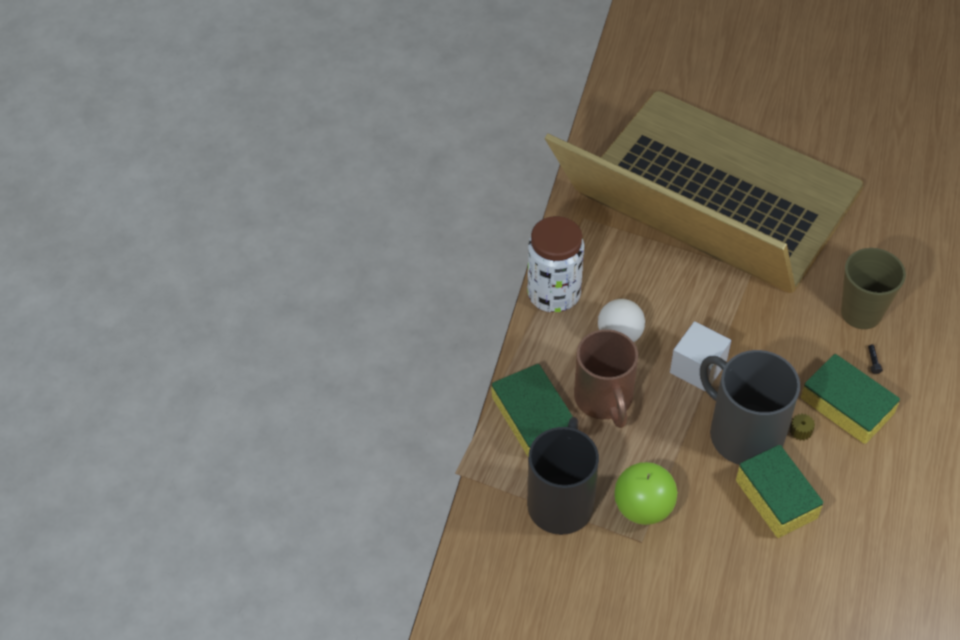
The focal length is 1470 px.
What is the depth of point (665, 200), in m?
1.736
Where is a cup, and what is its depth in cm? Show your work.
Position in the image: (873, 279)
Edge pixels: (849, 323), (885, 250)
Apparent span = √((885 − 849)² + (323 − 250)²) = 81 px
Actual span ≈ 10.0 cm
Depth = focal length × actual span ÷ apparent span = 1470 × 10.0 ÷ 81 = 181.5 cm
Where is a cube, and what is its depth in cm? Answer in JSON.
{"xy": [695, 353], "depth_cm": 173.6}
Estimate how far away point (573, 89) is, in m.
2.935
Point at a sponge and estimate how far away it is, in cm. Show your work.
Position in the image: (850, 398)
Edge pixels: (815, 373), (884, 422)
Apparent span = √((884 − 815)² + (422 − 373)²) = 85 px
Actual span ≈ 9.8 cm
Depth = focal length × actual span ÷ apparent span = 1470 × 9.8 ÷ 85 = 169.5 cm
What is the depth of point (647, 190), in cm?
173.6
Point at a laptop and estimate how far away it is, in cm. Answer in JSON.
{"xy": [717, 181], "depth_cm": 194.6}
